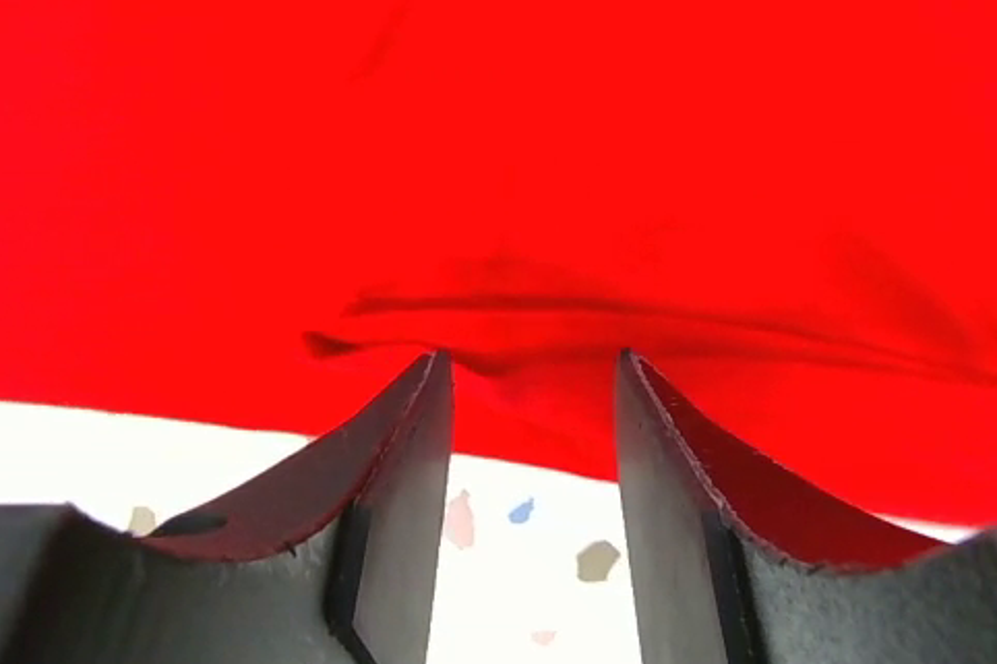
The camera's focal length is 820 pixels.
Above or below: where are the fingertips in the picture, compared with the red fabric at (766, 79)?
below
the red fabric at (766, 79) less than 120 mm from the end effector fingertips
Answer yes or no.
yes
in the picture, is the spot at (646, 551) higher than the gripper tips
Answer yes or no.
no
